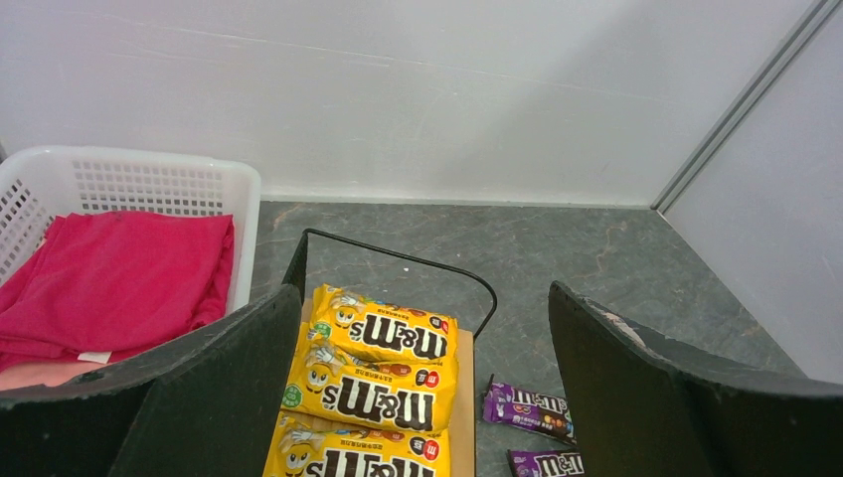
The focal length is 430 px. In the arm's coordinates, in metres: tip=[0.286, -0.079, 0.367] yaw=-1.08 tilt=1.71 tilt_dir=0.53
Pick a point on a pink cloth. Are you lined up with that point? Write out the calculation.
Pink cloth: at (121, 285)
Spot straight below the gripper: (362, 465)
Error right in the picture ≈ -0.262 m
Error up in the picture ≈ 0.206 m
Picture right, in the arm's axes = (cos(yaw), sin(yaw)) = (cos(-1.08), sin(-1.08)) = (0.471, -0.882)
Picture up, in the arm's axes = (-sin(yaw), cos(yaw)) = (0.882, 0.471)
Move = error right × picture right + error up × picture up = -0.262 × (0.471, -0.882) + 0.206 × (0.882, 0.471) = (0.058, 0.328) m
New position = tip + move = (0.286, -0.079) + (0.058, 0.328) = (0.344, 0.249) m
Distance to move = √(0.058² + 0.328²) = 0.333 m
Lined up (within 0.02 m)? 0.333 ≥ 0.02, so no
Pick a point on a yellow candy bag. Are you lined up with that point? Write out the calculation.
Yellow candy bag: at (385, 332)
Spot straight below the gripper: (362, 465)
Error right in the picture ≈ 0.008 m
Error up in the picture ≈ 0.100 m
Picture right, in the arm's axes = (cos(yaw), sin(yaw)) = (cos(-1.08), sin(-1.08)) = (0.471, -0.882)
Picture up, in the arm's axes = (-sin(yaw), cos(yaw)) = (0.882, 0.471)
Move = error right × picture right + error up × picture up = 0.008 × (0.471, -0.882) + 0.100 × (0.882, 0.471) = (0.092, 0.040) m
New position = tip + move = (0.286, -0.079) + (0.092, 0.040) = (0.378, -0.039) m
Distance to move = √(0.092² + 0.040²) = 0.100 m
Lined up (within 0.02 m)? 0.100 ≥ 0.02, so no
